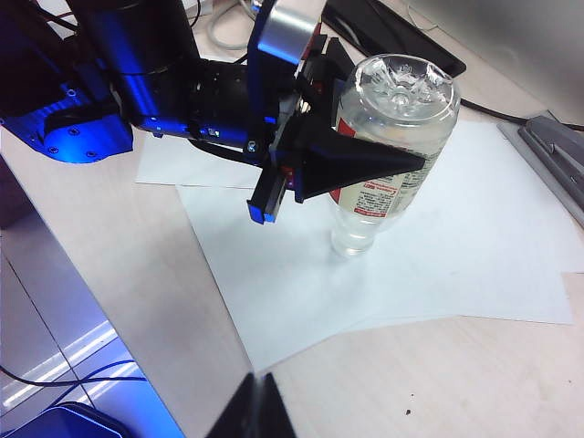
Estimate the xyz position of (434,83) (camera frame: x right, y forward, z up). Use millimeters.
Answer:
(82, 247, 80)

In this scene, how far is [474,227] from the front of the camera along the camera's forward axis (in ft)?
1.49

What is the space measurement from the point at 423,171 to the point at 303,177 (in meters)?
0.08

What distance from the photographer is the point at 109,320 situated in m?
0.37

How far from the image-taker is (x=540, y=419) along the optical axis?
360 mm

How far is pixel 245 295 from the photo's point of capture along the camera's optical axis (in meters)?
0.39

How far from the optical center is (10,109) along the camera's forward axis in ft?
0.84

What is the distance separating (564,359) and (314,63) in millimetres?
353

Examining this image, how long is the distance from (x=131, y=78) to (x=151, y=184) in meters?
0.20

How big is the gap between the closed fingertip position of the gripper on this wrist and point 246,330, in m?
0.28

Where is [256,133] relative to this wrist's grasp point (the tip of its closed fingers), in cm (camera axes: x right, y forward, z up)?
(-1.7, 16.7, 9.0)

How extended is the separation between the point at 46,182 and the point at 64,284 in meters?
0.92

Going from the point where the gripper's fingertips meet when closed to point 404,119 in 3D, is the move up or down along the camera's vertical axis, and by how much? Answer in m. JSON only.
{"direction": "up", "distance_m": 0.094}

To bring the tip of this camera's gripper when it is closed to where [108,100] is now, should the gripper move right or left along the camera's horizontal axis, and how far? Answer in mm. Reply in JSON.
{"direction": "left", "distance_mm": 111}

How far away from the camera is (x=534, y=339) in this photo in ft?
1.30

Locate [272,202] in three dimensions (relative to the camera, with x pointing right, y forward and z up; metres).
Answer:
(-0.015, 0.255, 0.010)

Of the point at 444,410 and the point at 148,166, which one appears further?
the point at 148,166

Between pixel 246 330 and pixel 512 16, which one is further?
pixel 512 16

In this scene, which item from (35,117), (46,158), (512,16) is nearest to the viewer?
(35,117)

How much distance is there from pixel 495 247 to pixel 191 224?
0.32 meters

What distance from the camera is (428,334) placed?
1.270 feet

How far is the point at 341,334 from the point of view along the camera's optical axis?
1.240ft

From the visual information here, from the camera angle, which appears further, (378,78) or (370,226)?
(370,226)

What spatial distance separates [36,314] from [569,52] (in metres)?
1.34

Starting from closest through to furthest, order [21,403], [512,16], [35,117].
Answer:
[35,117], [512,16], [21,403]

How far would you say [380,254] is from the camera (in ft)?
1.39

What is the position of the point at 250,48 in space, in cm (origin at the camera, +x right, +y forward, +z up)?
(-2.4, 21.2, 8.6)
